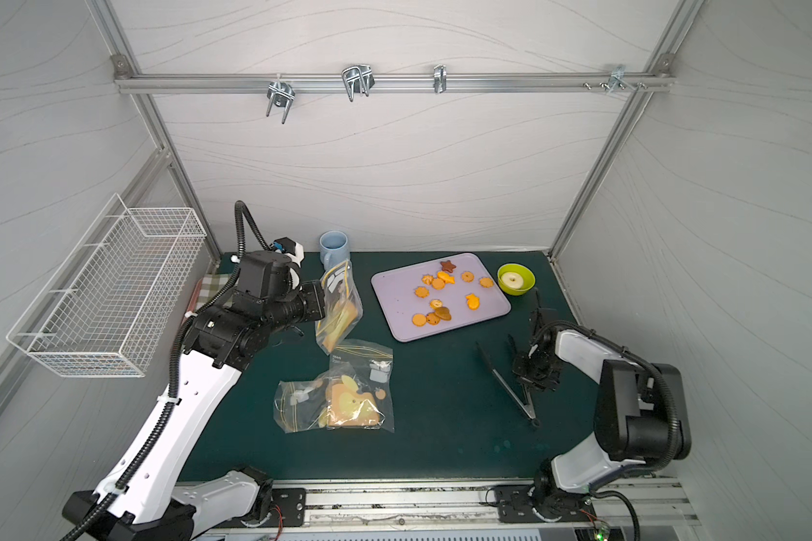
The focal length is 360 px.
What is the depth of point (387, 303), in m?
1.10
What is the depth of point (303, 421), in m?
0.82
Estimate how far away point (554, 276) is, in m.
1.19
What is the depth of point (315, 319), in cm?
60.1
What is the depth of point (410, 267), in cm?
114.1
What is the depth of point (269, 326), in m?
0.48
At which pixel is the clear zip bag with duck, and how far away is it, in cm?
(338, 398), 86.1 cm
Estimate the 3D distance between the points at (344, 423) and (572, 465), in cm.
46.2
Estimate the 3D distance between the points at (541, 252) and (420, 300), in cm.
50.9
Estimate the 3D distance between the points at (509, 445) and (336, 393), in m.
0.43
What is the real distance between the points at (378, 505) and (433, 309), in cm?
54.3
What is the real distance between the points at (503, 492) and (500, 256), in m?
0.73
